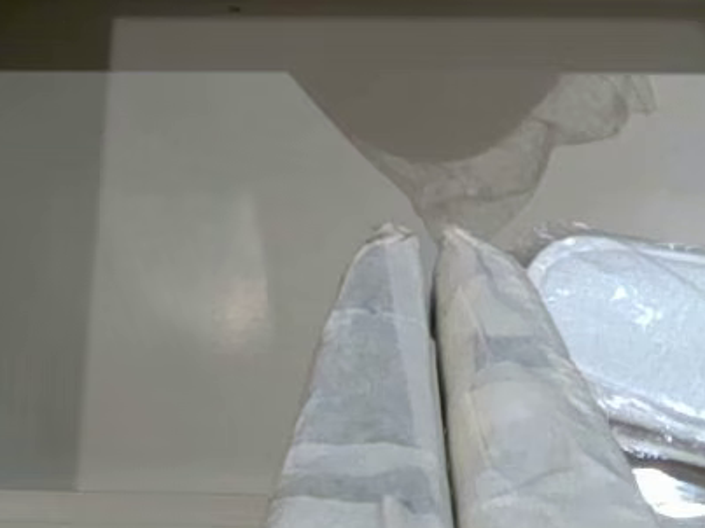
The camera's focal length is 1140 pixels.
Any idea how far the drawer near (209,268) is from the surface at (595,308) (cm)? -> 17.9 centimeters
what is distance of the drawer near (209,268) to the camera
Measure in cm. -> 54.0 centimeters
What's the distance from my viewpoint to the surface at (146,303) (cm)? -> 53.3 centimeters
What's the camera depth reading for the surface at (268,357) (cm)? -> 52.3 centimeters
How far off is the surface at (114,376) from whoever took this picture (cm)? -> 51.9 centimeters
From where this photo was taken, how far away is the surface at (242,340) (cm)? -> 52.7 centimeters
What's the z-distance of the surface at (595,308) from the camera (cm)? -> 49.7 centimeters
